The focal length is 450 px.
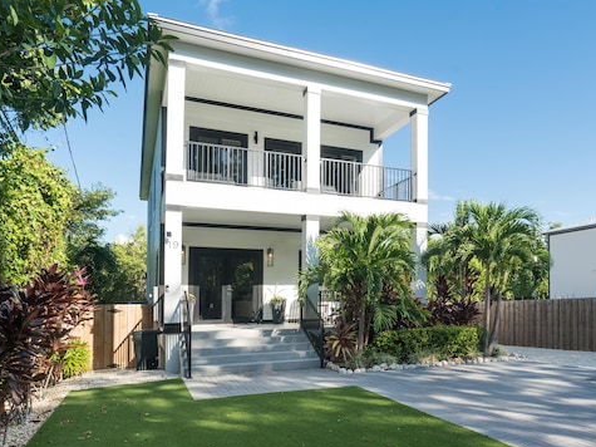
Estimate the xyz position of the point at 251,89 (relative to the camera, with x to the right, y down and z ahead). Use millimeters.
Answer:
(-1250, -3659, 12481)

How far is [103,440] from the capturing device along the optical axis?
5.10 meters

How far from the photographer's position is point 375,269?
31.9 feet

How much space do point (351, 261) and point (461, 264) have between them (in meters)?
3.30

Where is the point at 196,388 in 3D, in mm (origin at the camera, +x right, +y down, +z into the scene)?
(-1777, 2909, 7898)

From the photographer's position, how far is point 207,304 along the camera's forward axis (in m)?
13.8

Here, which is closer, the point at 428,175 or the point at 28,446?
the point at 28,446

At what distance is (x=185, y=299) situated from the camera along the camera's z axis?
34.1 ft

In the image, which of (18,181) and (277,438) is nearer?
(277,438)

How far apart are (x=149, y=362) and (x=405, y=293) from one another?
6.05m

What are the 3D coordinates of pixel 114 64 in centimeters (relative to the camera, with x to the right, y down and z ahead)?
(-159, -138, 406)

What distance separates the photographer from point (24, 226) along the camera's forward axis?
27.1ft

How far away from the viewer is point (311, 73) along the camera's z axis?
38.9ft

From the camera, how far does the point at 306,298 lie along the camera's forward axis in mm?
10799

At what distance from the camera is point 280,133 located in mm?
14238

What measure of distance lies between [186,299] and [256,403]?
13.3 ft

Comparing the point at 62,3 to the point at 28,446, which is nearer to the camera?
the point at 62,3

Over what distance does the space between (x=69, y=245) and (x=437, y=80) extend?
16.3m

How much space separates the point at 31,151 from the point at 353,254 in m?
6.97

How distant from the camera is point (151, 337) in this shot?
10292 mm

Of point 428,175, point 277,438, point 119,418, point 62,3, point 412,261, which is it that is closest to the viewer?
point 62,3

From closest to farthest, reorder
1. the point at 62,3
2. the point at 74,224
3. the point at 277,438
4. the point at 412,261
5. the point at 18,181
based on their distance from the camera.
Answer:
the point at 62,3
the point at 277,438
the point at 18,181
the point at 412,261
the point at 74,224

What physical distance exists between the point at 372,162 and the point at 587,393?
9.57m
